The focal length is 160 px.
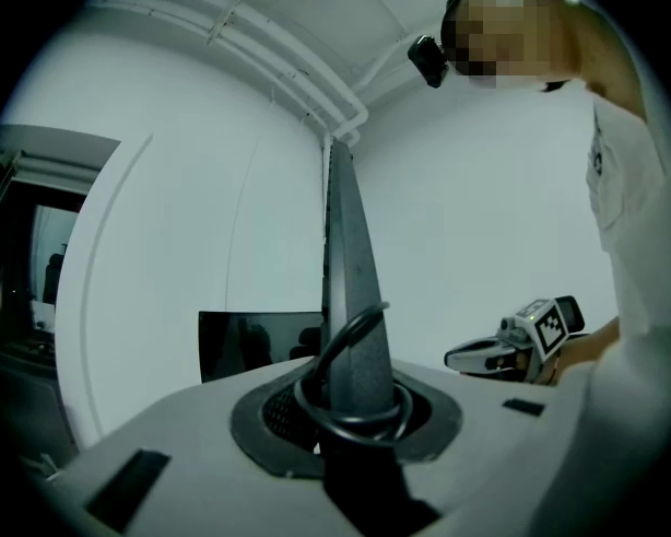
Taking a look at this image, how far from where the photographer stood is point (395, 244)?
42.59 inches

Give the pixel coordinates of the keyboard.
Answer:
(348,289)

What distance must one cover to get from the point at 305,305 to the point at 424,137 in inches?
62.43

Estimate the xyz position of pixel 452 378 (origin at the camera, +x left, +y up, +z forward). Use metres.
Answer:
(-0.060, -0.057, 0.063)

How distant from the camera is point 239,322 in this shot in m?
0.35

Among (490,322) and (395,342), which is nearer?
(490,322)

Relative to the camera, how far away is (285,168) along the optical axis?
905 mm

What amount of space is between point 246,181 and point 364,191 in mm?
960

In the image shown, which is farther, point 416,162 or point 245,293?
point 416,162

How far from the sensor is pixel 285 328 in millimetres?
434

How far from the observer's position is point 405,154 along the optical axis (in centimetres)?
114.3

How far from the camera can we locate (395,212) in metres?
1.12

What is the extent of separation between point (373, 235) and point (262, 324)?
1.01m

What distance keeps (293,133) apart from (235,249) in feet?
3.48

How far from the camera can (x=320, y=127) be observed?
4.085 feet

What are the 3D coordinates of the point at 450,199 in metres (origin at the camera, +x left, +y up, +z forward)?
(-0.741, 0.450, 0.890)

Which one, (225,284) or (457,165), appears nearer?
(225,284)

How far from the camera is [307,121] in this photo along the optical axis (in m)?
1.19
